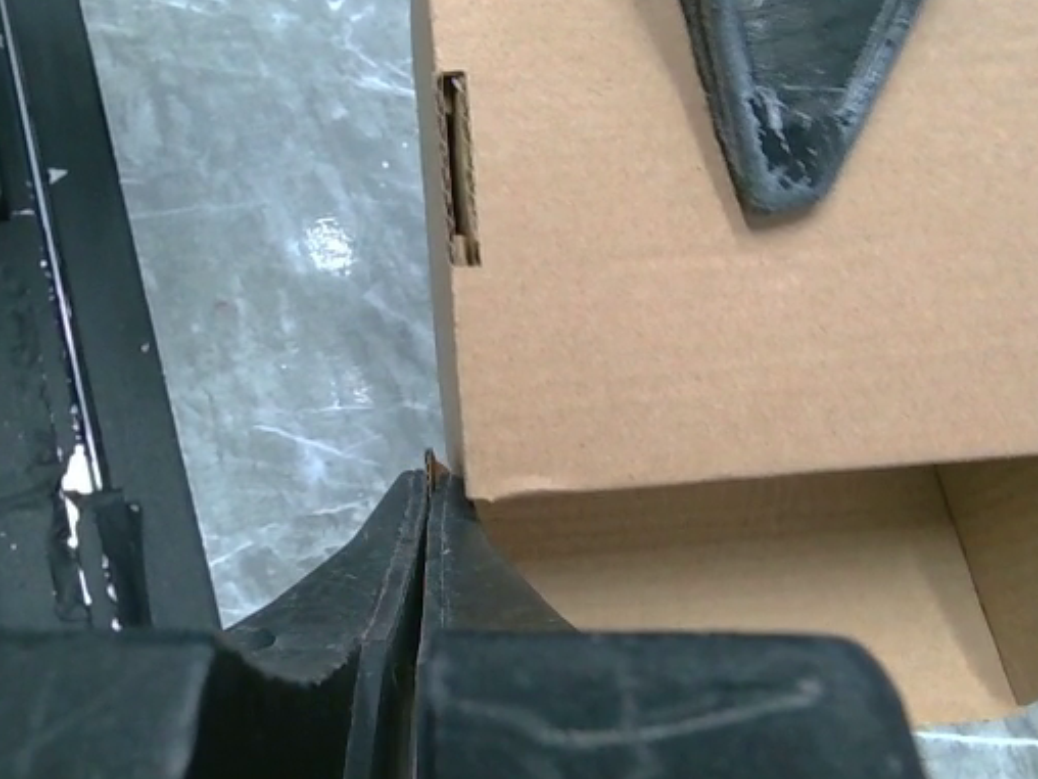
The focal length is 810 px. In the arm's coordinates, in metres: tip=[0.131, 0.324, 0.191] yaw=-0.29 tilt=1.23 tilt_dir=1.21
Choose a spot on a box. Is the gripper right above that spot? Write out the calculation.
Box: pixel (822, 420)
Going straight down, the gripper lands at: (429, 494)
Offset right in the picture ≈ 0.055 m
Offset up in the picture ≈ 0.005 m
Picture right, in the arm's axes = (cos(yaw), sin(yaw)) = (cos(-0.29), sin(-0.29)) = (0.958, -0.286)
Picture up, in the arm's axes = (-sin(yaw), cos(yaw)) = (0.286, 0.958)
Move = offset right * picture right + offset up * picture up = 0.055 * (0.958, -0.286) + 0.005 * (0.286, 0.958) = (0.054, -0.011) m
New position = tip + move = (0.131, 0.324) + (0.054, -0.011) = (0.185, 0.313) m
Length of the move = sqrt(0.054^2 + (-0.011)^2) = 0.055 m
Lined up (within 0.02 m)? 0.055 >= 0.02, so no
